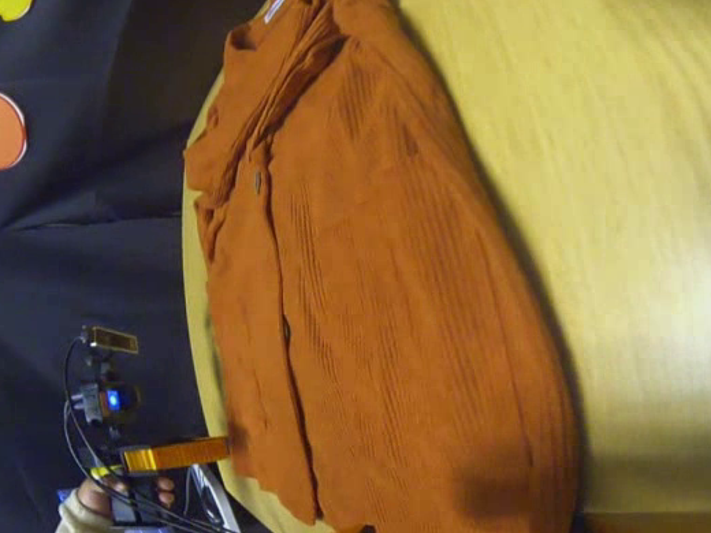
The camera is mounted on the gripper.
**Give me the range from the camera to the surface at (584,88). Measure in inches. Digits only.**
4.7

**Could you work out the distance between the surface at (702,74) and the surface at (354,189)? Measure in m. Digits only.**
0.164

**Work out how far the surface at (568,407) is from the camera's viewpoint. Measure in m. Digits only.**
0.117

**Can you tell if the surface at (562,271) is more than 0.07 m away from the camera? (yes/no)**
Yes.

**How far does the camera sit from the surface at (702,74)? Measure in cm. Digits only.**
8.5

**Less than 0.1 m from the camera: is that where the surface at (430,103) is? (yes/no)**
No.

